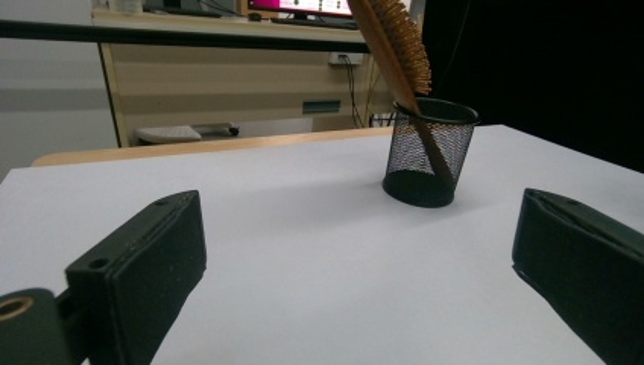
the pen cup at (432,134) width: 8cm
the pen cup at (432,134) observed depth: 32cm
